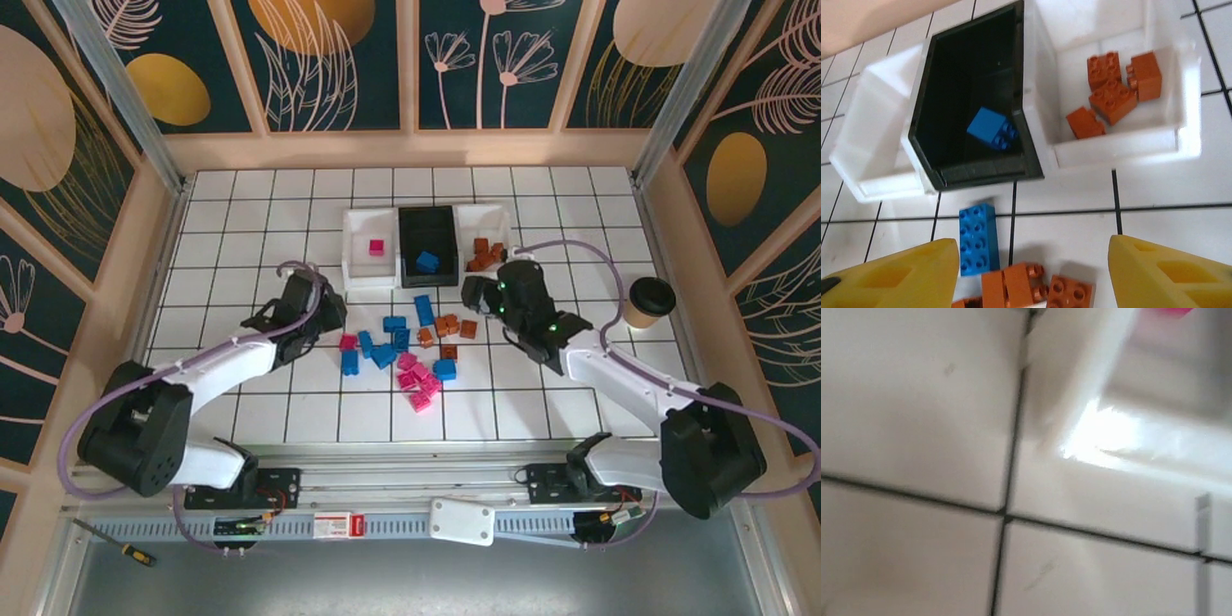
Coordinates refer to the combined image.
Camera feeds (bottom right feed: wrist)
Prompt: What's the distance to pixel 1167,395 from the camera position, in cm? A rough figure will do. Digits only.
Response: 22

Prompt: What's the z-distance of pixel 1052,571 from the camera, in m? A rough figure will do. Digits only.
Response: 0.17

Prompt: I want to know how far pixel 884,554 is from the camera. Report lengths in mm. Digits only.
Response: 148

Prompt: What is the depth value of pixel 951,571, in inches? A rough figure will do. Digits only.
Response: 6

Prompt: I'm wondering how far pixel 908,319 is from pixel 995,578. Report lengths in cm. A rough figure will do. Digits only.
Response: 11

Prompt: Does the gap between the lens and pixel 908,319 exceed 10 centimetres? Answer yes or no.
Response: yes

